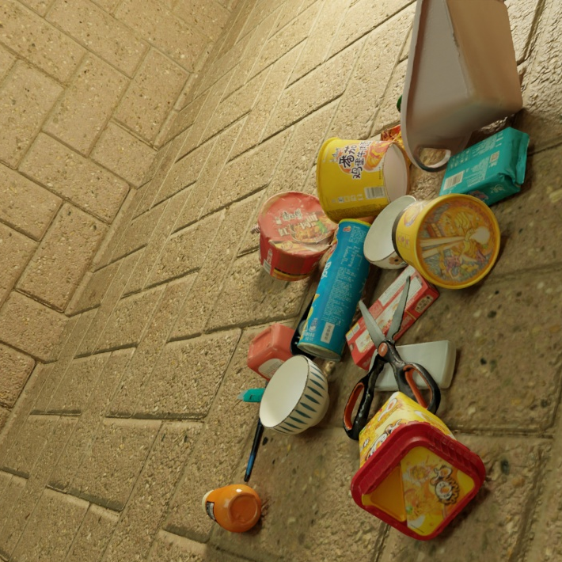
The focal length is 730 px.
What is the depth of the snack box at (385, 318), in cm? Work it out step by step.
Edges: (425, 279), (352, 358)
Physical size across the view ≈ 15.1 cm
Size in pixels = √((425 − 352)² + (358 − 279)²) = 108 px
Distance from the camera = focal length × physical size ÷ size in pixels = 730 × 15.1 ÷ 108 = 102.1 cm
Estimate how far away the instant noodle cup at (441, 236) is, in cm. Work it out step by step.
Edges: (393, 241), (500, 241)
Physical size across the view ≈ 14.0 cm
Size in pixels = 500 − 393 = 107 px
Distance from the camera = focal length × physical size ÷ size in pixels = 730 × 14.0 ÷ 107 = 95.5 cm
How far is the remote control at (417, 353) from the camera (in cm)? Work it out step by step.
Edges: (379, 374), (454, 371)
Physical size across the view ≈ 9.6 cm
Size in pixels = √((454 − 379)² + (374 − 371)²) = 75 px
Distance from the camera = focal length × physical size ÷ size in pixels = 730 × 9.6 ÷ 75 = 93.4 cm
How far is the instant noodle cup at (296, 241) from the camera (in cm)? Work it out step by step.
Edges: (296, 191), (296, 280)
Physical size across the view ≈ 15.6 cm
Size in pixels = 280 − 191 = 89 px
Distance from the camera = focal length × physical size ÷ size in pixels = 730 × 15.6 ÷ 89 = 128.0 cm
